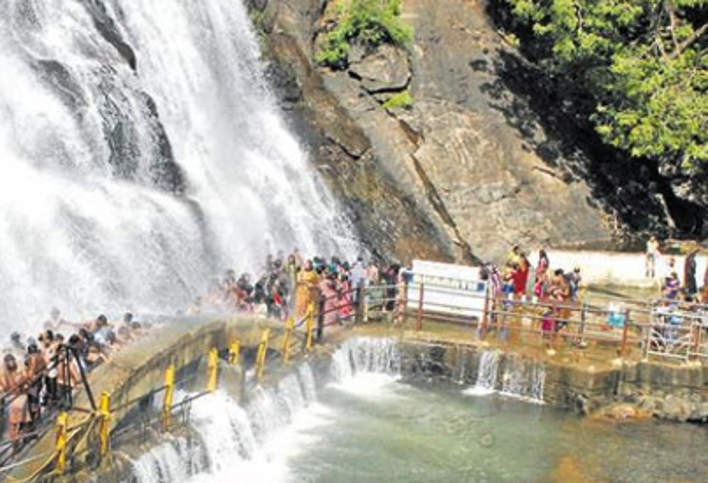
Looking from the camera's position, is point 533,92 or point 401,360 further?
point 533,92

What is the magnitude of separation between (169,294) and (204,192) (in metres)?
4.94

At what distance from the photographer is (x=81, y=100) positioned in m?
27.4

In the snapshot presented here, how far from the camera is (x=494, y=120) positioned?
37308mm

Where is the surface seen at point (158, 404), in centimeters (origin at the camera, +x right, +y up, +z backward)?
(-312, -261, -1963)

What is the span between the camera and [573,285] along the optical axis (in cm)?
2779

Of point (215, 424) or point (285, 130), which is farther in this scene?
point (285, 130)

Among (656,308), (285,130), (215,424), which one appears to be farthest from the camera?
(285,130)

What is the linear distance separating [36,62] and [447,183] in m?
12.9

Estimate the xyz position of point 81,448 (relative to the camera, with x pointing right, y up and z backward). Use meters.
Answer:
(-3.80, -2.90, -17.04)

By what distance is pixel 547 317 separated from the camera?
26451mm

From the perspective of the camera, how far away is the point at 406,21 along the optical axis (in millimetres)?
38415

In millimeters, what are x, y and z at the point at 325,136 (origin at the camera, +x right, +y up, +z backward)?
(-796, 2918, -34790)

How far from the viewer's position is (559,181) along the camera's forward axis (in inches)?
1456

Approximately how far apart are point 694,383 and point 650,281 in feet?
20.7

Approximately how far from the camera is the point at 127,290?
24.6 meters

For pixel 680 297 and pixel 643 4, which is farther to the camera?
pixel 643 4

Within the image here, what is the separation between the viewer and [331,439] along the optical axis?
2206 centimetres

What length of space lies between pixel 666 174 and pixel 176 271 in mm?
16875

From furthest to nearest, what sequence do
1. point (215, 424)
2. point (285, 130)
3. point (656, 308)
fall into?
point (285, 130) > point (656, 308) > point (215, 424)

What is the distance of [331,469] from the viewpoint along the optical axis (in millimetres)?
20571

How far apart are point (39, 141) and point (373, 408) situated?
9.10 m

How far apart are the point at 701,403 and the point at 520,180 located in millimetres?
12809
